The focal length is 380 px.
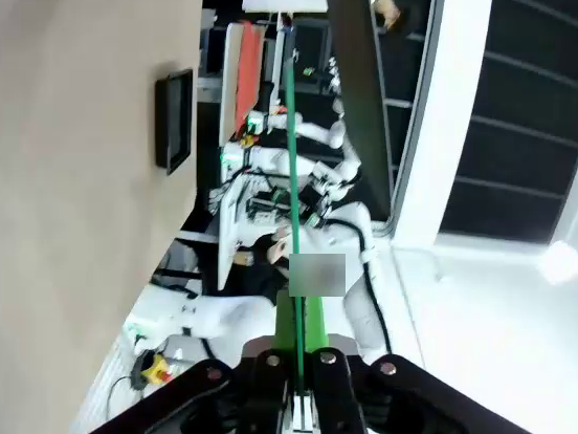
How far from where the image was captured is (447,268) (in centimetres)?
493.7

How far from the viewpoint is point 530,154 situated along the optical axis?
4.781 meters

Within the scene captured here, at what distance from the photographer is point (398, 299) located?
171.63 inches

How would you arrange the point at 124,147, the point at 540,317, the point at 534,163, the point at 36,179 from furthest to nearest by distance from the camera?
the point at 534,163 → the point at 540,317 → the point at 124,147 → the point at 36,179

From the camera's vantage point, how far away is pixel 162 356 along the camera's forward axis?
1106 millimetres

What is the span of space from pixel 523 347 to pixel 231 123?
3.990 m

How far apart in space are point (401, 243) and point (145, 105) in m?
5.161

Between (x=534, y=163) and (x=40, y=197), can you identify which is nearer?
(x=40, y=197)

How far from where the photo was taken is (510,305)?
4279mm

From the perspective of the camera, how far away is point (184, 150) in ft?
2.558

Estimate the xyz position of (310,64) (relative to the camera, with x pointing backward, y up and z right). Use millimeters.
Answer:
(-4514, 1917, 261)

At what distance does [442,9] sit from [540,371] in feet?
14.223

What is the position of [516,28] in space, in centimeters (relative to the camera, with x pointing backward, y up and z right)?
(-392.1, 247.1, 298.1)

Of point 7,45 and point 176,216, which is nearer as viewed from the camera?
point 7,45

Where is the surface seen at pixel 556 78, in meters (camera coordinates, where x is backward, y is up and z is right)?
(-4.169, 1.957, 3.776)

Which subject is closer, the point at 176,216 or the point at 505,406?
the point at 176,216

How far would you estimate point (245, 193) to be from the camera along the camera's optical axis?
262.9cm

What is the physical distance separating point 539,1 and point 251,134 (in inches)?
173.63

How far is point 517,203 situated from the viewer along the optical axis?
5.192m

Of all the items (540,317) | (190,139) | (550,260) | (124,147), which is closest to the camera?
(124,147)

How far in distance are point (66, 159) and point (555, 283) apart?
20.094 ft

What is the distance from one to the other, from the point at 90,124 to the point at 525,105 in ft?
18.184

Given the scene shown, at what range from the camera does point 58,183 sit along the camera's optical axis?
1.235 feet
